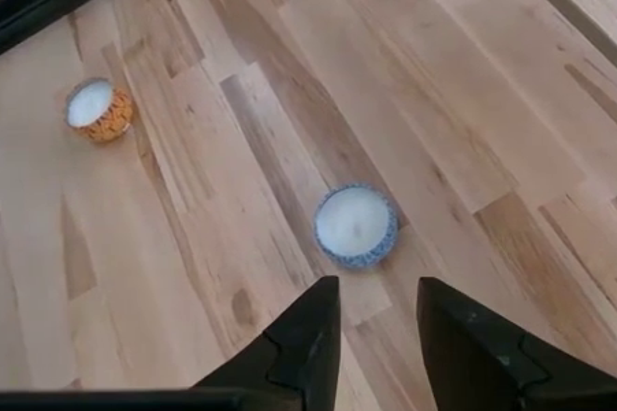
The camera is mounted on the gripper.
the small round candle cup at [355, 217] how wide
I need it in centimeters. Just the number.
6.4
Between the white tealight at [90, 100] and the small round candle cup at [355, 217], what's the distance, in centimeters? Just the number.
29.8
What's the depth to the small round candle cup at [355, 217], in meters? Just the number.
0.338
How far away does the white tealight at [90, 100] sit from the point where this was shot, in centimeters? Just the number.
43.4
